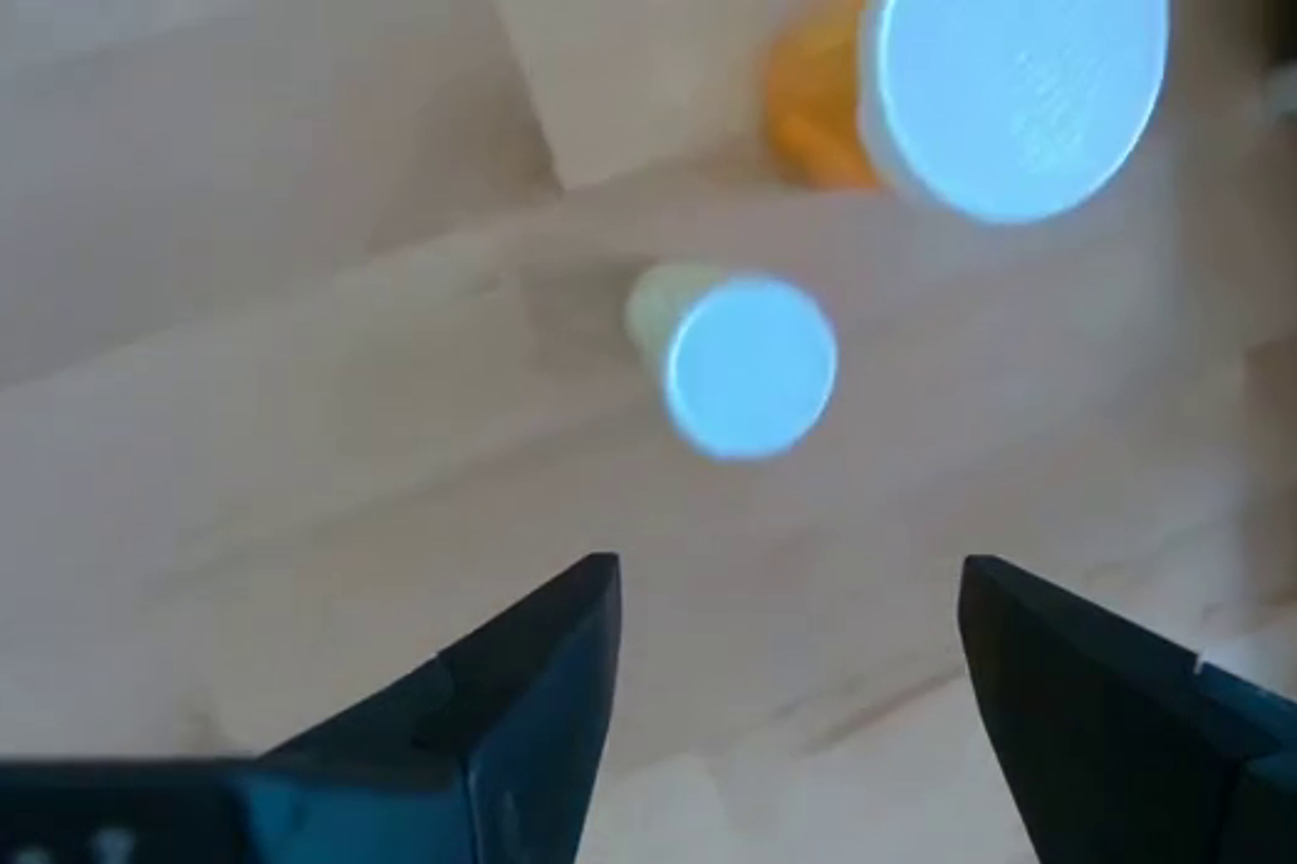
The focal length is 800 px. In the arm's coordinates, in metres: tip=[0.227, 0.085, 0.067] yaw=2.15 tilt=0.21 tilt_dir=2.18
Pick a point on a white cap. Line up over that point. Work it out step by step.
White cap: pixel (1011, 85)
Spot straight below the gripper: (696, 395)
Gap right in the image ≈ 0.032 m
Gap up in the image ≈ 0.063 m
Image right, in the arm's axes = (cos(yaw), sin(yaw)) = (cos(2.15), sin(2.15)) = (-0.547, 0.837)
Image up, in the arm's axes = (-sin(yaw), cos(yaw)) = (-0.837, -0.547)
Move = gap right · image right + gap up · image up = 0.032 · (-0.547, 0.837) + 0.063 · (-0.837, -0.547) = (-0.070, -0.008) m
New position = tip + move = (0.227, 0.085) + (-0.070, -0.008) = (0.157, 0.077) m
Distance to move = √((-0.070)² + (-0.008)²) = 0.070 m
Lined up already (within 0.02 m)? 0.070 ≥ 0.02, so no
